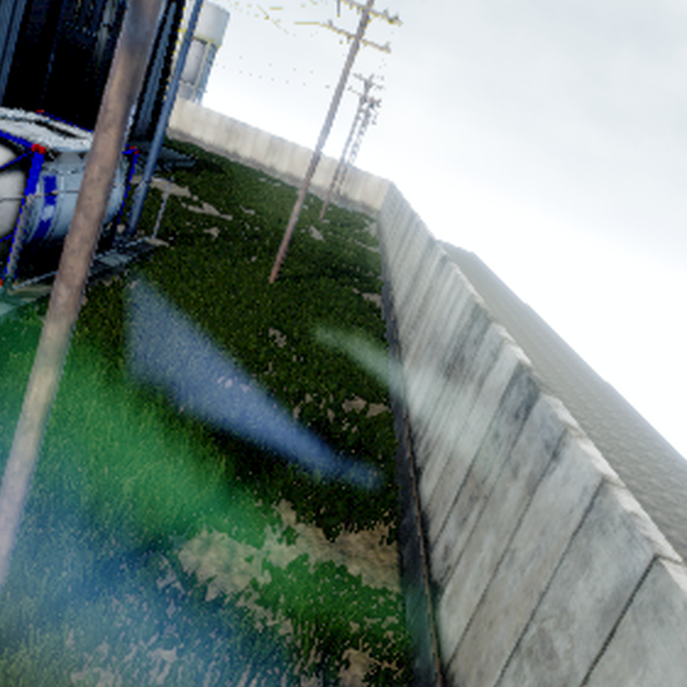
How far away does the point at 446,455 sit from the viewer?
37.7ft

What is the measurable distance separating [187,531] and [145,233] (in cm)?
1940

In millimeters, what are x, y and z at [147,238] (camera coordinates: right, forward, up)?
(-6415, 26001, 3327)

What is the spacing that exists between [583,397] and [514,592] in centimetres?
2442

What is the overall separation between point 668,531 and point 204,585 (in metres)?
13.3

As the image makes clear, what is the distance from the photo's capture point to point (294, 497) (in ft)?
40.1

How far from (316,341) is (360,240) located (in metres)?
31.0

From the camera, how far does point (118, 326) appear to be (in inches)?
640

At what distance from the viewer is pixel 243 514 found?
10928 mm

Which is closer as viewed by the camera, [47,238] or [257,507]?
[257,507]

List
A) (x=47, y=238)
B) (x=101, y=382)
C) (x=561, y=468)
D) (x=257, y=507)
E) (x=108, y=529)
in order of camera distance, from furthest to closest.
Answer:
1. (x=47, y=238)
2. (x=101, y=382)
3. (x=257, y=507)
4. (x=108, y=529)
5. (x=561, y=468)

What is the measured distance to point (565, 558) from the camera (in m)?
6.18

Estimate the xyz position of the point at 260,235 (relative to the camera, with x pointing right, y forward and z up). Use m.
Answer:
(-3.85, 36.78, 4.82)

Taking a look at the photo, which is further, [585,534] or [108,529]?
[108,529]

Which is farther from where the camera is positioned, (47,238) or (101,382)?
(47,238)

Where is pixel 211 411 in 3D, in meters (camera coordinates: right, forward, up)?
(-2.36, 13.96, -1.29)

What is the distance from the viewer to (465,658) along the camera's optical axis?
747 cm

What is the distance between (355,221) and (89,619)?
56.1 meters

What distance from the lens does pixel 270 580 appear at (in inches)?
395

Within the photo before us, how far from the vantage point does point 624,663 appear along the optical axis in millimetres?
4768

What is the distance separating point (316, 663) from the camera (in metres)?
8.57

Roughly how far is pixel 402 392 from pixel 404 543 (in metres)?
6.46

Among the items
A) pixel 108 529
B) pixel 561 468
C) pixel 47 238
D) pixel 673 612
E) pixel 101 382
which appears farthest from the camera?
pixel 47 238
